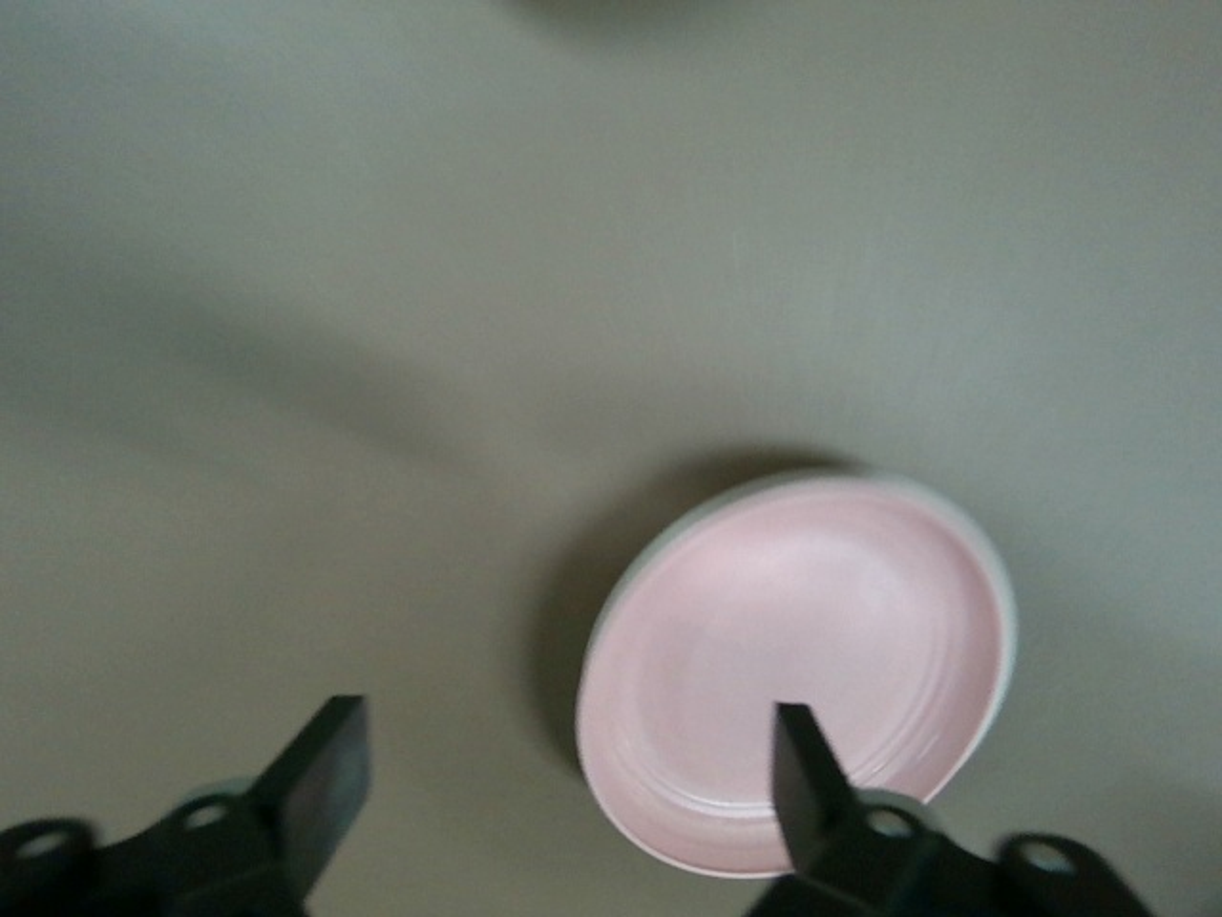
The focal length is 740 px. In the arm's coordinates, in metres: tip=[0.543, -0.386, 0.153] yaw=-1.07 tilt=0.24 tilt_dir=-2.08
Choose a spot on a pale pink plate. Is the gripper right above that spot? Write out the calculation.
Pale pink plate: at (802, 671)
Where the gripper would land: (543, 511)
Offset right in the picture ≈ 0.112 m
Offset up in the picture ≈ -0.079 m
Picture right, in the arm's axes = (cos(yaw), sin(yaw)) = (cos(-1.07), sin(-1.07)) = (0.480, -0.877)
Picture up, in the arm's axes = (-sin(yaw), cos(yaw)) = (0.877, 0.480)
Move = offset right · picture right + offset up · picture up = 0.112 · (0.480, -0.877) + (-0.079) · (0.877, 0.480) = (-0.016, -0.136) m
Goal = tip + move = (0.543, -0.386) + (-0.016, -0.136) = (0.527, -0.522) m
Length of the move = √((-0.016)² + (-0.136)²) = 0.137 m
Lined up (within 0.02 m)? 0.137 ≥ 0.02, so no
